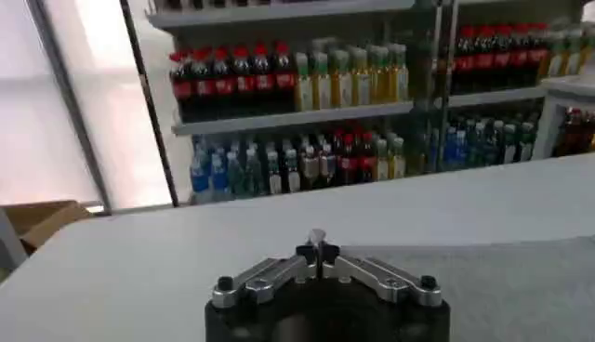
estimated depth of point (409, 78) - 1.15 metres
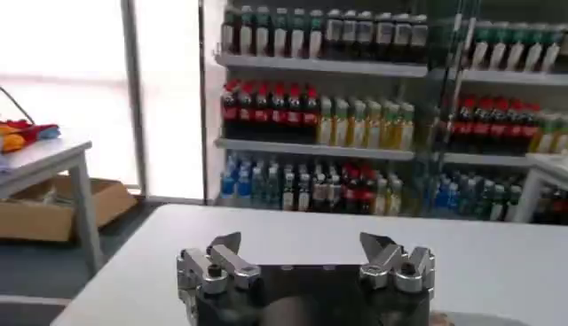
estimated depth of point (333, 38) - 1.21 metres
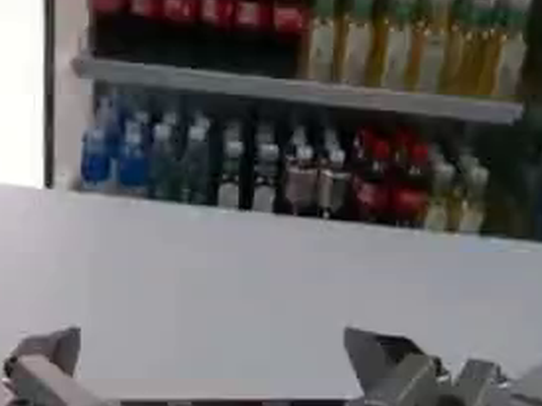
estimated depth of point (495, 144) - 1.45 metres
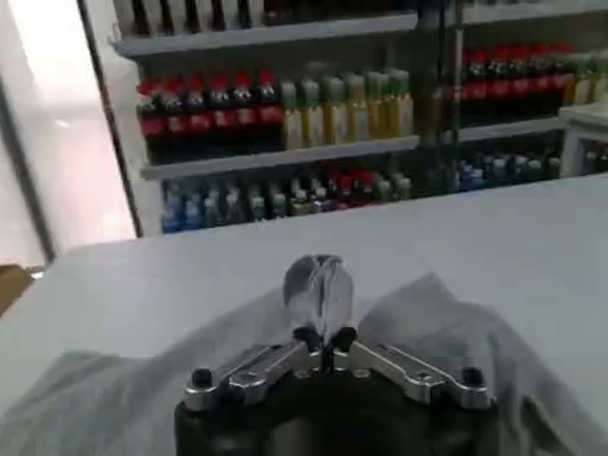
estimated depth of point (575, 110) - 1.16 metres
